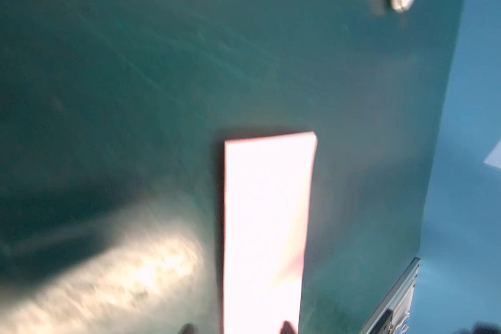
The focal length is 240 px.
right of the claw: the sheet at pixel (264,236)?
yes
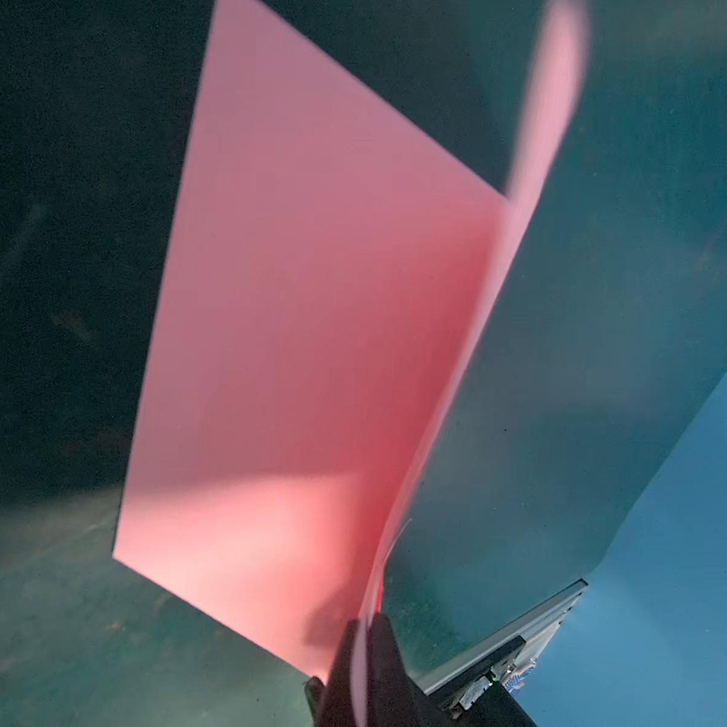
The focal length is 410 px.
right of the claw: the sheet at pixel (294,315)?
no
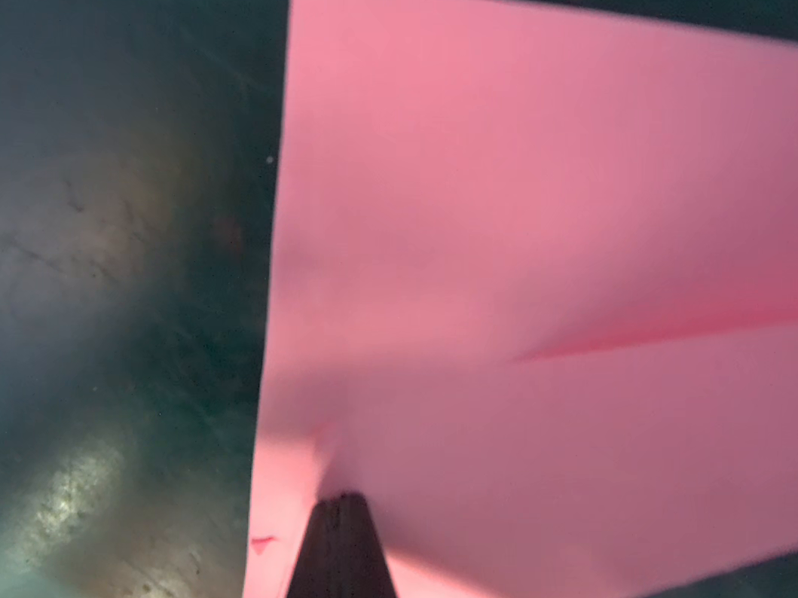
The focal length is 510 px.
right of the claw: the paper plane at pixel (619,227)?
yes
